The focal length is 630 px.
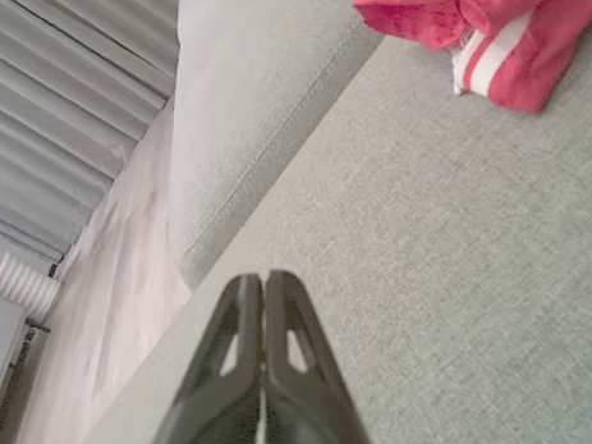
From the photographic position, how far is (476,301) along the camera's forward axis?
20.3cm

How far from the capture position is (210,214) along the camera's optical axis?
2.194 ft

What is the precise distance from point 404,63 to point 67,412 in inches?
79.83

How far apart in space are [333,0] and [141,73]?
10.618 feet

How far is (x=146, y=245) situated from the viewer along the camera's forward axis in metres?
2.334

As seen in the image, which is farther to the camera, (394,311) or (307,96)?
(307,96)

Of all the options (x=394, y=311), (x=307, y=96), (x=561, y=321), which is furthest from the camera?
(x=307, y=96)

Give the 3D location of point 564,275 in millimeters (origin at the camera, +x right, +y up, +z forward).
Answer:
(75, -15, 182)

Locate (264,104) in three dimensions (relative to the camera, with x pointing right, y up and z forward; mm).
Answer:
(-34, 122, 657)

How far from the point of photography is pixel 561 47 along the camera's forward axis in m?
0.221

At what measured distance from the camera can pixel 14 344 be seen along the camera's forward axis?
113.33 inches

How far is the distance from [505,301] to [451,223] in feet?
0.149

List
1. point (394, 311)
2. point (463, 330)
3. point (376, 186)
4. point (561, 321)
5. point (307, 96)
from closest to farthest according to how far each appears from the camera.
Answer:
point (561, 321)
point (463, 330)
point (394, 311)
point (376, 186)
point (307, 96)

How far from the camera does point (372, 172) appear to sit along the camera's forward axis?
0.304 meters

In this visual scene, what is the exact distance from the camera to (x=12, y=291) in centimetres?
329.9

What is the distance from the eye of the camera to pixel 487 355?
0.189 metres

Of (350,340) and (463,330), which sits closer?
(463,330)

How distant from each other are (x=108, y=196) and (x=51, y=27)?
1.002 m

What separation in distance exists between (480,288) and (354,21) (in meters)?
0.444

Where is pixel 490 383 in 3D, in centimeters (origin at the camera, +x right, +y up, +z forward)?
(5.6, -4.6, 18.3)

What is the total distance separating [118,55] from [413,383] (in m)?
3.696

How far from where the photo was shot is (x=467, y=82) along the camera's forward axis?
0.239m
